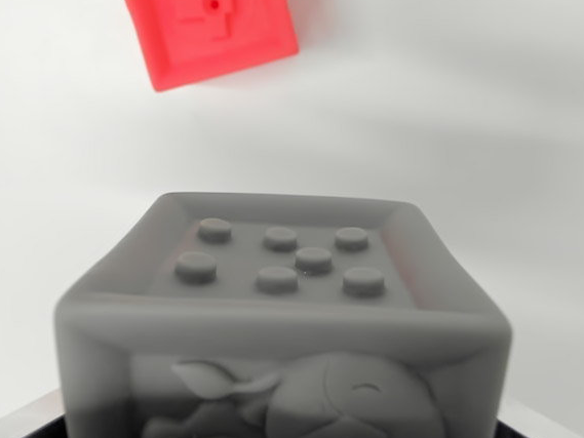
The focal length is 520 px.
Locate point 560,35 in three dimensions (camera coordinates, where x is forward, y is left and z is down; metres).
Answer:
(0.229, -0.118, -0.081)

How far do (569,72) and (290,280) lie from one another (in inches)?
8.41

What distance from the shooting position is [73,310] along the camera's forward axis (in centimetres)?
6.8

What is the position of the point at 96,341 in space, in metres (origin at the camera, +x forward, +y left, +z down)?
(0.069, 0.026, 0.016)

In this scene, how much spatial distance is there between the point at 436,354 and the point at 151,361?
0.038 m

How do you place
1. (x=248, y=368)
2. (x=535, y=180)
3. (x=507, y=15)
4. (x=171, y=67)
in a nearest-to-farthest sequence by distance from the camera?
1. (x=248, y=368)
2. (x=171, y=67)
3. (x=507, y=15)
4. (x=535, y=180)

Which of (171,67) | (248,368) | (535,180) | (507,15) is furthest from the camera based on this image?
(535,180)

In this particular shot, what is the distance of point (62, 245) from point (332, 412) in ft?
0.738

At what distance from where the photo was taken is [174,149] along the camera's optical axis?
246mm

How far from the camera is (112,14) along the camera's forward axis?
0.752 feet

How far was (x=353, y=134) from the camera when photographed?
9.57 inches

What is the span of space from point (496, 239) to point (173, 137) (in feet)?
0.537

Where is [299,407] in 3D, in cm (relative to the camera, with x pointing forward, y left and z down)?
(7.0, -0.1, 2.5)

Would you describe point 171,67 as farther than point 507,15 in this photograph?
No

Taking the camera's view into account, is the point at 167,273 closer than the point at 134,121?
Yes

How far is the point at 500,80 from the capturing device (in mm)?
235

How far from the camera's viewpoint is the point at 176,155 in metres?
0.247

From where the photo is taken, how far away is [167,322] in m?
0.068

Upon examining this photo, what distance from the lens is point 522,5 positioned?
0.226 metres

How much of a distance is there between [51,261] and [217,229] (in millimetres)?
199

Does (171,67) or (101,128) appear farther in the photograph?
(101,128)

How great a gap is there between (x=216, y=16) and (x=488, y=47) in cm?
12.4

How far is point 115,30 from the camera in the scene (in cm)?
23.1
